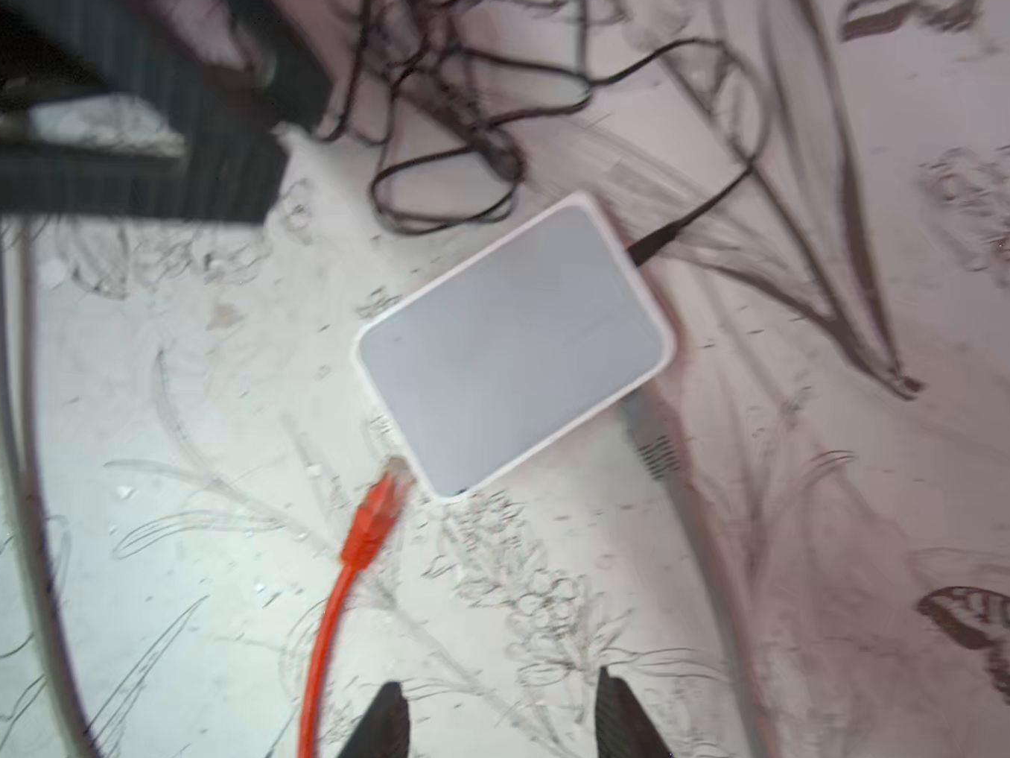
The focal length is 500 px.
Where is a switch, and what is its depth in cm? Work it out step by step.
Location: (510, 338)
Opposite edges: (390, 426), (639, 270)
Apparent size = √((639 - 390)² + (426 - 270)²) = 294 px
Real size ≈ 10.5 cm
Distance from the camera = focal length · real size / apparent size = 500 · 10.5 / 294 = 17.9 cm
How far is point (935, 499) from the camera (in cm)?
20.4
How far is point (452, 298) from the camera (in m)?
0.18
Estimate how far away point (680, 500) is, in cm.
20.2
